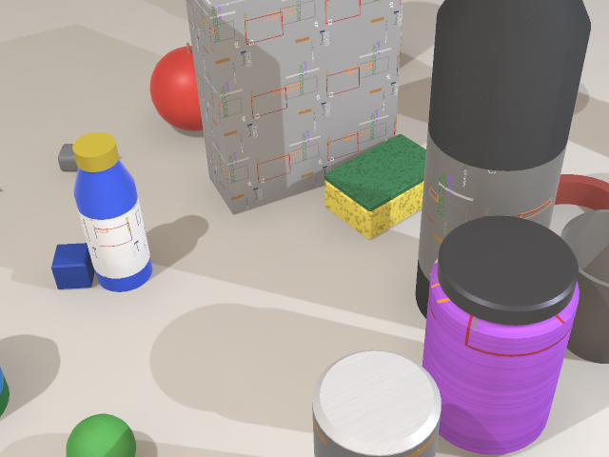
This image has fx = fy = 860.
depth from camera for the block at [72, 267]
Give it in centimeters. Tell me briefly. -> 66 cm or so.
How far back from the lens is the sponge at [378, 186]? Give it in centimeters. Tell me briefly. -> 70 cm, roughly.
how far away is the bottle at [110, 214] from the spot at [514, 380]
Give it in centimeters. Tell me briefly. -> roughly 30 cm
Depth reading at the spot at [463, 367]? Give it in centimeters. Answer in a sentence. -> I'd estimate 50 cm.
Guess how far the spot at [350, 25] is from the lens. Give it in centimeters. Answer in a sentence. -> The depth is 67 cm.
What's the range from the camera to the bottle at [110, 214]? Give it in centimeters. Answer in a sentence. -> The camera is 62 cm from the bottle at [110, 214].
